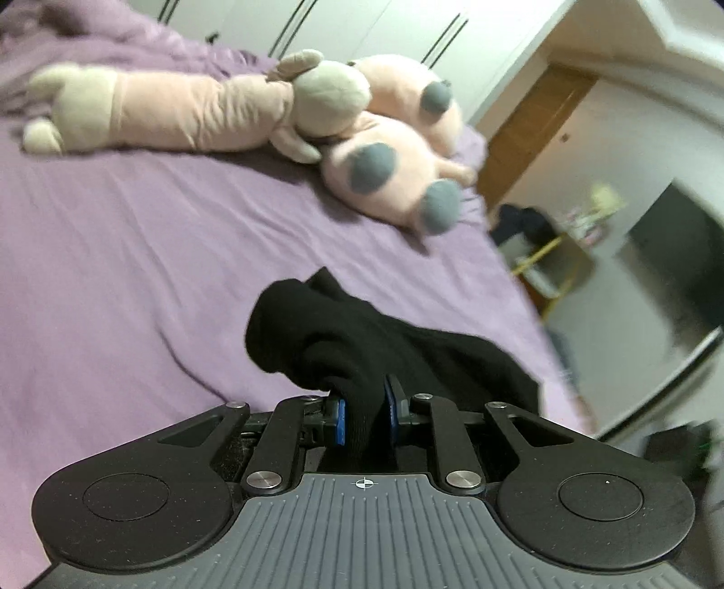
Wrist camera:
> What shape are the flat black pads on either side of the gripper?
Round, like discs
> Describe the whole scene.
A black and grey gripper holds a piece of dark cloth above a bed with a light purple cover. Pale pink plush toys lie at the far side of the bed, in front of white cabinet doors. The room to the right is blurry, with a brown door and a dark screen-like panel on a pale wall.
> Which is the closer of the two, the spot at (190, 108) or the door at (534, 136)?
The spot at (190, 108)
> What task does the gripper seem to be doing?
It seems to be picking up or handling a piece of black cloth over the bed.
